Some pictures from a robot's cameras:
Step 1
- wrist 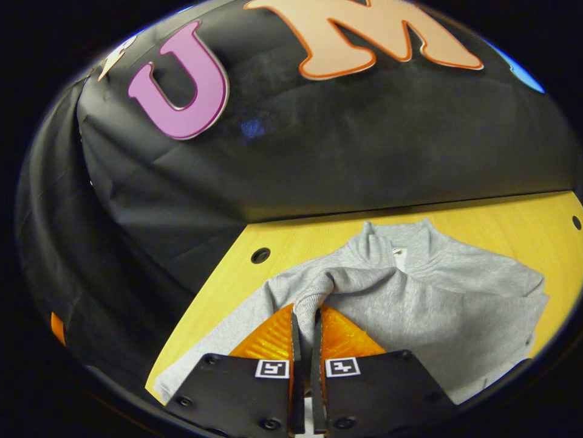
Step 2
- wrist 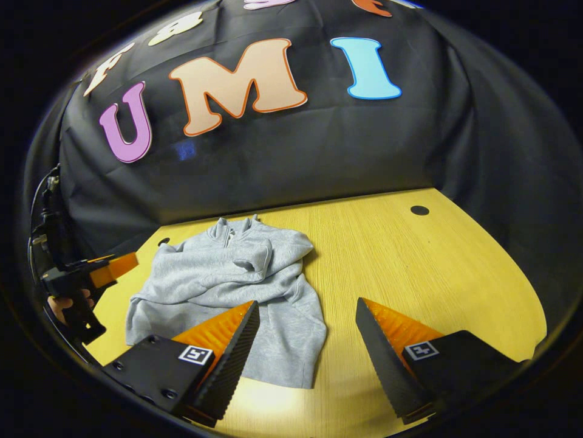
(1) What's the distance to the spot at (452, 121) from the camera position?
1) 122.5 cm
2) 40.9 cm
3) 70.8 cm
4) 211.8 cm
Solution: 2
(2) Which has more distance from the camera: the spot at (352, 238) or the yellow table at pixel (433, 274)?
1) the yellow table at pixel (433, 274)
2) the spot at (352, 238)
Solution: 2
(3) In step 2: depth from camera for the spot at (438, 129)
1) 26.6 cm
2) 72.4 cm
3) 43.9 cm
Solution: 3
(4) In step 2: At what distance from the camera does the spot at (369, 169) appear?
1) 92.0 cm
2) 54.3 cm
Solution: 2
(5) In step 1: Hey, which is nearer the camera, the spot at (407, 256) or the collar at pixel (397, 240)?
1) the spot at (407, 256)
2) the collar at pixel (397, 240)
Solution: 1
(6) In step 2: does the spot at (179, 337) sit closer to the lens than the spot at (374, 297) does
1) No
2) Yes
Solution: 2
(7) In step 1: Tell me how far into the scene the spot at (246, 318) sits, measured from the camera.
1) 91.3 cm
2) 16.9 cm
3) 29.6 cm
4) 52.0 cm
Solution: 3
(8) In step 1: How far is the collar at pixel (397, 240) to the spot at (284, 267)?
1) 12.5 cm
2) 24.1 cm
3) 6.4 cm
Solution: 2
